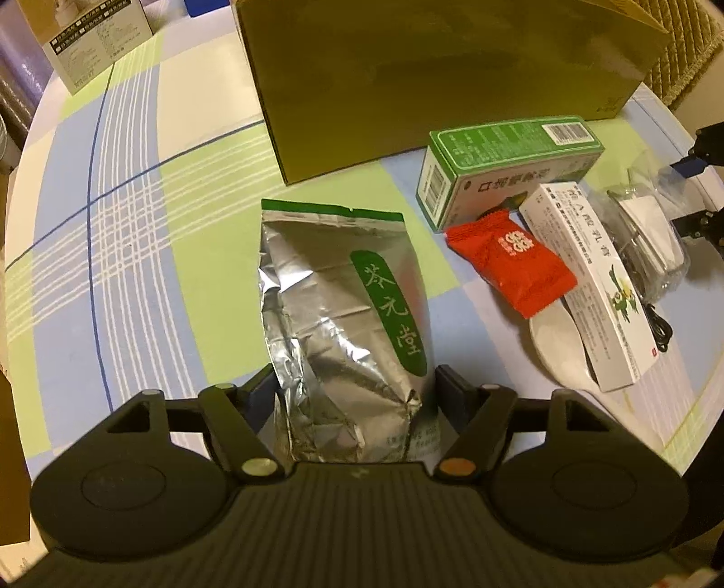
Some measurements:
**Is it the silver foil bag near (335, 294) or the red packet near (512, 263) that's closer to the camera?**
The closer one is the silver foil bag.

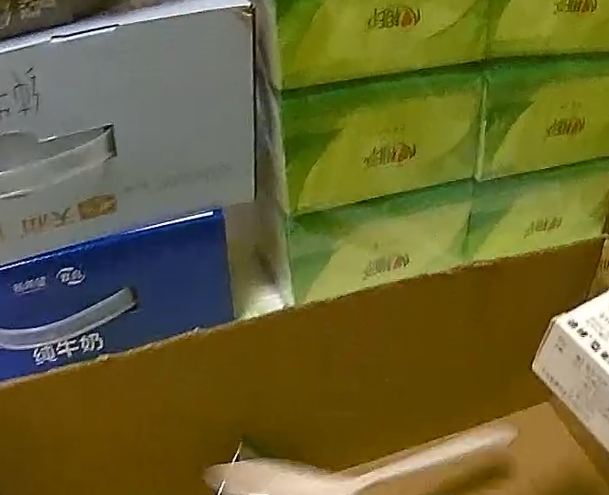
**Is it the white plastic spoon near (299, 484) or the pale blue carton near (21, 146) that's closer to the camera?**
The closer one is the white plastic spoon.

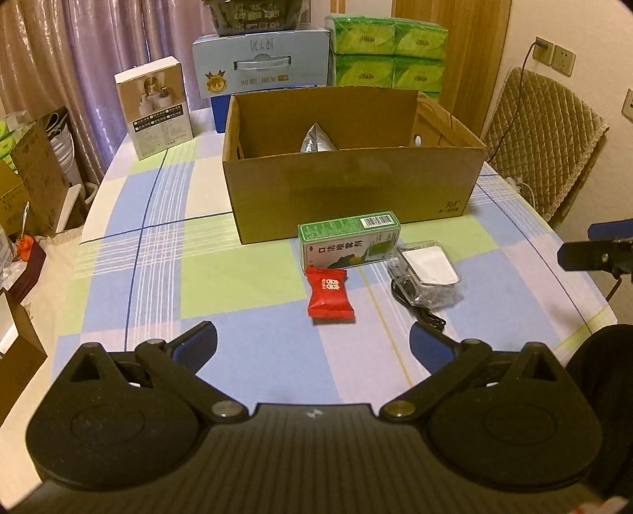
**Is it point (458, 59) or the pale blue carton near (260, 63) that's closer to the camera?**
The closer one is the pale blue carton near (260, 63).

